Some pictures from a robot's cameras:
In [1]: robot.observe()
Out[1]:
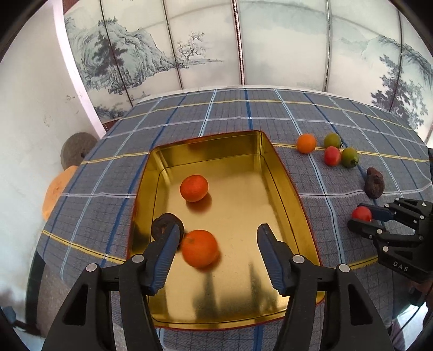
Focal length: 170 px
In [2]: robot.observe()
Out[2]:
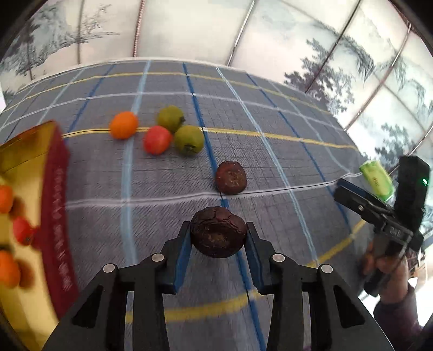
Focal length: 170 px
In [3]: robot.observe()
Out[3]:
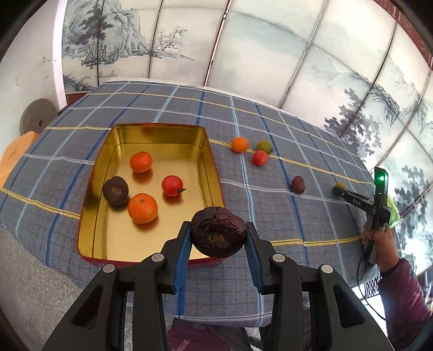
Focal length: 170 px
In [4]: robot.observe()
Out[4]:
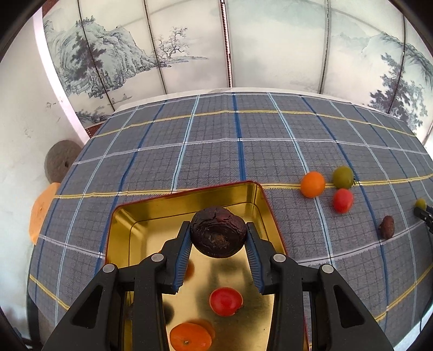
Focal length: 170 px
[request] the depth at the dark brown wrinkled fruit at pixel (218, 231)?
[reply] 10.1cm.
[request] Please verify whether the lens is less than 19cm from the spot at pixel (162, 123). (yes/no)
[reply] No.
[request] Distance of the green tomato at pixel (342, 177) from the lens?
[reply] 19.4cm.
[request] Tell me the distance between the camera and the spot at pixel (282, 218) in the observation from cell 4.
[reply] 19.9cm.
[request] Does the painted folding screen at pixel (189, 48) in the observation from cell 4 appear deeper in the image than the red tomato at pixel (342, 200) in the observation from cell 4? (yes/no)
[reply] Yes.
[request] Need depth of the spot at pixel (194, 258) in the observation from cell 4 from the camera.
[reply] 18.0cm.
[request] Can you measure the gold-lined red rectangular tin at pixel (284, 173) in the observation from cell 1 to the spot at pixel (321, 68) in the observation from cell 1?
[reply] 92.2cm.
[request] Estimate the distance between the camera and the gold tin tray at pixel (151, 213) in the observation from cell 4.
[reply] 19.9cm.
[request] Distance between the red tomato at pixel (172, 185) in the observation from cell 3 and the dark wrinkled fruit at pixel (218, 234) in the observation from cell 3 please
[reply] 15.3cm.
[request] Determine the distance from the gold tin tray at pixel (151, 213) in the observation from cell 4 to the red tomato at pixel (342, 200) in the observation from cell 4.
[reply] 25.3cm.
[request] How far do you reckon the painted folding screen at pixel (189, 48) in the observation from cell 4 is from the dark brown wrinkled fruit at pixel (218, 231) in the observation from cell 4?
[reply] 95.5cm.
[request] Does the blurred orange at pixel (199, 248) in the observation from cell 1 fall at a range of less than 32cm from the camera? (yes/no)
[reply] Yes.
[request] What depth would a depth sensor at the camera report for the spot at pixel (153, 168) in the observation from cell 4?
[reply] 28.0cm.
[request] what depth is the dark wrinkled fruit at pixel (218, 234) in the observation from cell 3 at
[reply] 9.9cm.
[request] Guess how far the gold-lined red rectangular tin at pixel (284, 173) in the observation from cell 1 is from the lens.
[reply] 18.6cm.
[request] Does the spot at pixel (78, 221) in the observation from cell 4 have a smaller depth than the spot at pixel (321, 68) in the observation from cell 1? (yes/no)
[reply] Yes.
